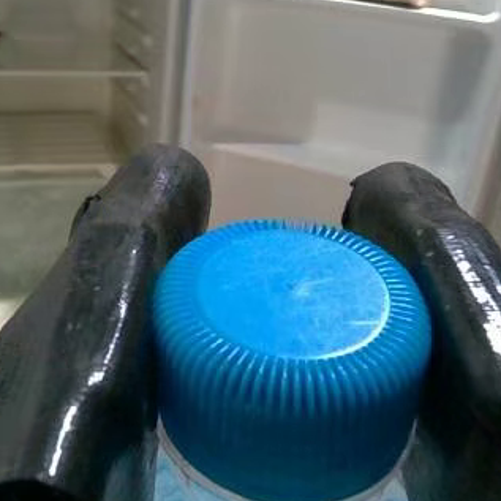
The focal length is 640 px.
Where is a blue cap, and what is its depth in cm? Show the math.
Pixel: (291, 324)
Opposite edges: (160, 362), (425, 362)
Span in pixels = 425 - 160 = 265 px
Physical span ≈ 2.7 cm
Distance from the camera = focal length · physical span / span in pixels = 640 · 2.7 / 265 = 6.5 cm
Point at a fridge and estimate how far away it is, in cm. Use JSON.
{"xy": [308, 8], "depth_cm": 72.8}
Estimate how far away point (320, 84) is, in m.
0.814
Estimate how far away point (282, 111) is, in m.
0.842
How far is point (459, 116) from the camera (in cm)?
76.2
